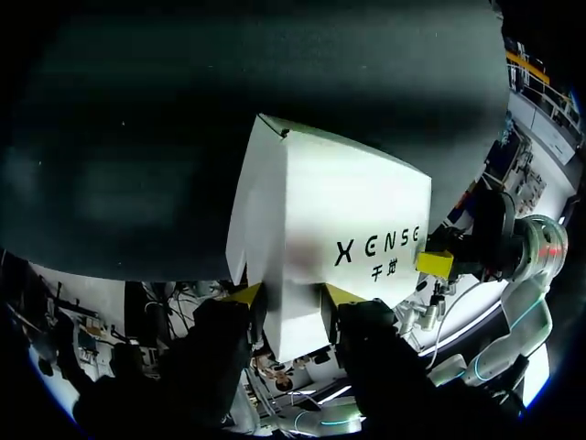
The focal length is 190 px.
Subtracting the depth of the spot at pixel (314, 75) from that of the spot at pixel (187, 297) gives 86.5 cm.
The z-distance from the camera to the spot at pixel (228, 230) is 16.9 cm.
Comparing the spot at pixel (391, 80) with the spot at pixel (175, 304), the object at greater depth is the spot at pixel (175, 304).
The scene depth at the spot at pixel (436, 258) is 14.6 cm.
The scene depth at the spot at pixel (157, 86) is 7.1 cm.
distance from the spot at pixel (391, 80) to the spot at pixel (187, 297) is roughly 127.9 cm
The actual distance between the spot at pixel (157, 86) and the spot at pixel (175, 304) is close to 134.6 cm.
